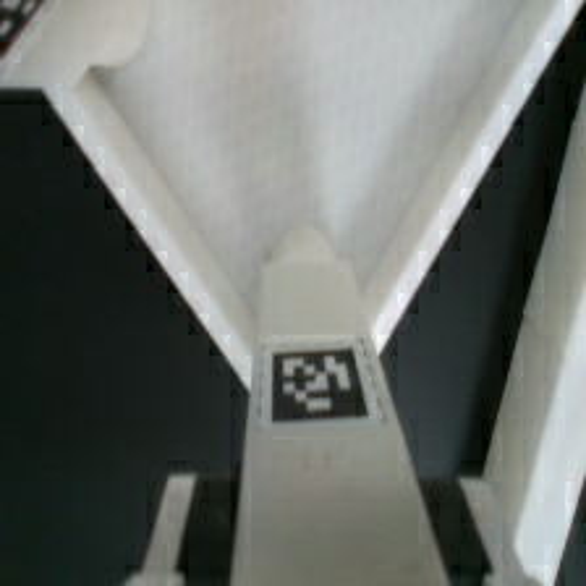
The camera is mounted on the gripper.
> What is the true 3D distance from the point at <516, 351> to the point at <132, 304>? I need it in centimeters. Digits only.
16.8
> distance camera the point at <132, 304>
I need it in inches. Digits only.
7.1
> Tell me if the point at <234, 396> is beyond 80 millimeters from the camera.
yep
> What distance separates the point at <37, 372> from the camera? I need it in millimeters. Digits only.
184
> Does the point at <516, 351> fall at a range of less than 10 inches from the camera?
yep
